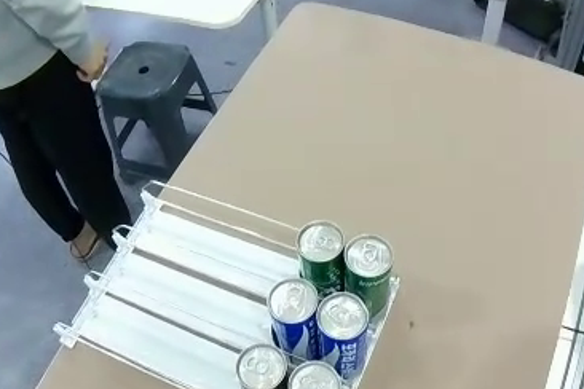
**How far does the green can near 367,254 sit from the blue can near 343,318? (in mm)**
77 millimeters.

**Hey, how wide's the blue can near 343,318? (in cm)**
4.7 centimeters.

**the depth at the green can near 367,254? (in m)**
0.598 meters.

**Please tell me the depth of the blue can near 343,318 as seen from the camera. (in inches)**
22.2 inches.

